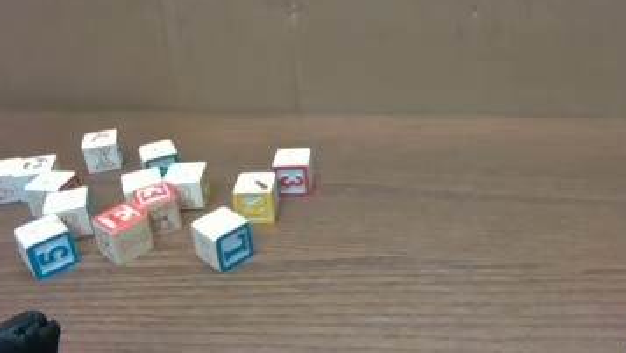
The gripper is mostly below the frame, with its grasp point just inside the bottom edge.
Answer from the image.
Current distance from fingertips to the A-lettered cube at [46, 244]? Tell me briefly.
Looks like 38.1 cm.
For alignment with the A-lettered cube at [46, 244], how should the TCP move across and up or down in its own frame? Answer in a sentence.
You'd move 22.4 cm to the left and 16.5 cm down.
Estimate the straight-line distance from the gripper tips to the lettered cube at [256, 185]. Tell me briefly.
Close to 36.4 cm.
